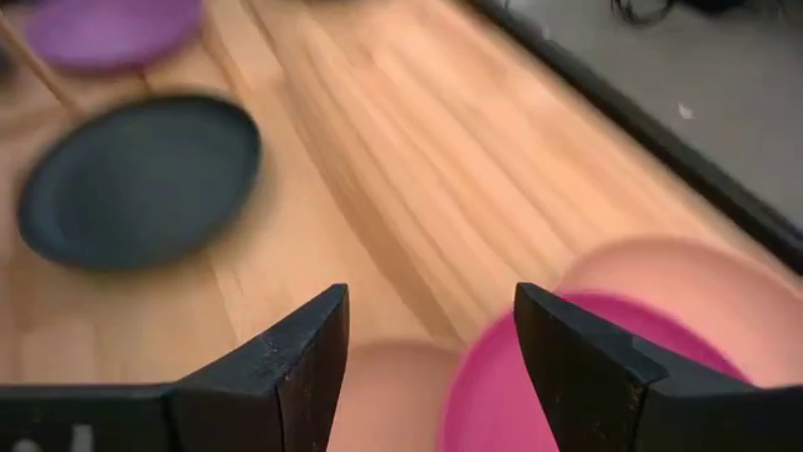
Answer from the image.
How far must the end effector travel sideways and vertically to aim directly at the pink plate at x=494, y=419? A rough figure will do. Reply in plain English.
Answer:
4 centimeters to the right and 12 centimeters down in the end effector's frame.
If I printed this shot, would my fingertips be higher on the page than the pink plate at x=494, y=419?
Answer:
Yes.
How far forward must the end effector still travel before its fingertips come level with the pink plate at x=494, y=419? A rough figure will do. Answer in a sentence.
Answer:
That'd be 8 centimeters.
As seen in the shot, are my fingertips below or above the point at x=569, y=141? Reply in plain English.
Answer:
The fingertips appear below the point at x=569, y=141 in the shot.
